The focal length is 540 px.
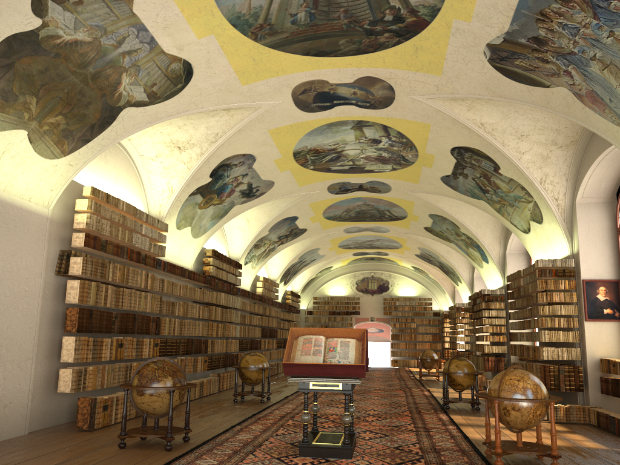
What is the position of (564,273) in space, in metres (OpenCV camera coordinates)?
(6.19, 0.75, 13.04)

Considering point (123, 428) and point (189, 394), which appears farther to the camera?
point (189, 394)

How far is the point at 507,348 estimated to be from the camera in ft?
68.0

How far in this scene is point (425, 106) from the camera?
12.7 metres

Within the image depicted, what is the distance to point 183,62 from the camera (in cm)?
1021

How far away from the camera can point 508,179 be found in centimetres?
1437

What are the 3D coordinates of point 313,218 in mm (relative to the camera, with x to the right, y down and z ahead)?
(178, -1101, 24255)

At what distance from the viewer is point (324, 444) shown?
8.22 m

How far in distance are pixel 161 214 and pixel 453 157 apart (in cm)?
833

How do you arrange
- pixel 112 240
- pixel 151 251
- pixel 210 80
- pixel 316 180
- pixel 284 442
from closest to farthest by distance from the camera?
pixel 284 442
pixel 210 80
pixel 112 240
pixel 151 251
pixel 316 180

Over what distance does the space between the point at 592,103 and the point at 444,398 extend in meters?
8.82

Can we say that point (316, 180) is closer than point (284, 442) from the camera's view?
No

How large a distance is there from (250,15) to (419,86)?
4.22 m

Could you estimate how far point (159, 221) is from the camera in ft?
46.3

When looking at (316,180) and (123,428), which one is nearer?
(123,428)

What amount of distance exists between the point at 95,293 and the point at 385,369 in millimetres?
25787

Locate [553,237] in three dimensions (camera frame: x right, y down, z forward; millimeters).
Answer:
(6497, -166, 14347)

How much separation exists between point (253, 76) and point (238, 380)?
488 inches

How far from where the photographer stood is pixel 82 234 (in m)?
10.8

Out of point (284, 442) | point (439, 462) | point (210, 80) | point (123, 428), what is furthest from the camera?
point (210, 80)

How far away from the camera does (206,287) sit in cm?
1887

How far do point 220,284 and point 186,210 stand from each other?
175 inches

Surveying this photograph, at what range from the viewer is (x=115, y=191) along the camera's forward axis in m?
13.2
